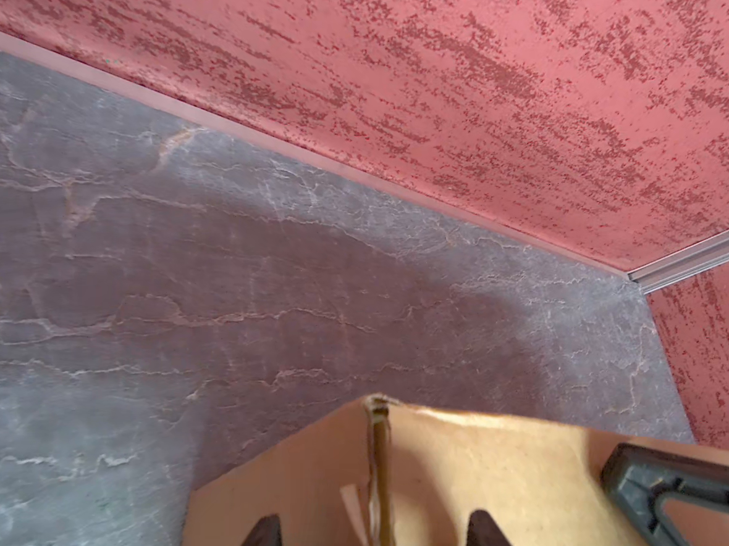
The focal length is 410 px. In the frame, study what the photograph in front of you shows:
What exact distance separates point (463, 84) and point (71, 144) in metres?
0.263

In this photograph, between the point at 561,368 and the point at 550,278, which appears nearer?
the point at 561,368

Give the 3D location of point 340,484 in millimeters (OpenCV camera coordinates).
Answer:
(-6, 49, 101)

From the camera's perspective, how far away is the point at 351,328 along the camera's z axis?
30.3cm

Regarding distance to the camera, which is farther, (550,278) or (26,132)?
(550,278)

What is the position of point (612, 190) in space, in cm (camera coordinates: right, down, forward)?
(28.2, -8.6, 47.2)

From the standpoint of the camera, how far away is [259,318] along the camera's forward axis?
0.266m

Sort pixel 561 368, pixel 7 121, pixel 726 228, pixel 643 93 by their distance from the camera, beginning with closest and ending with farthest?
pixel 7 121 → pixel 643 93 → pixel 561 368 → pixel 726 228

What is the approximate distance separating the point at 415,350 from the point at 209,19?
255 millimetres

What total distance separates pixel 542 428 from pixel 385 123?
28.0cm

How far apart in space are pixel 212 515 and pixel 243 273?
5.45 inches

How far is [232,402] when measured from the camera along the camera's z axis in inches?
9.29

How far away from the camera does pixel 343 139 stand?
0.370 metres

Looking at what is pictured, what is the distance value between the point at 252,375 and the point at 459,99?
252 mm

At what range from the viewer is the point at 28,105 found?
9.43 inches

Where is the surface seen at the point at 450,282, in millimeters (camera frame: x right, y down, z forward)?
(81, 9, 388)

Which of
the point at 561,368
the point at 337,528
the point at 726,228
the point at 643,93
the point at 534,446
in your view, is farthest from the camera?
the point at 726,228

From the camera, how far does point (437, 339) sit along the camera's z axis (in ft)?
1.148

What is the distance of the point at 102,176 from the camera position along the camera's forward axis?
0.247 meters

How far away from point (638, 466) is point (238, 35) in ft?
1.000

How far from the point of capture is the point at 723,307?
2.001 ft

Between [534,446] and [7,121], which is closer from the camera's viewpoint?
[534,446]

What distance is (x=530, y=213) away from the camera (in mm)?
499
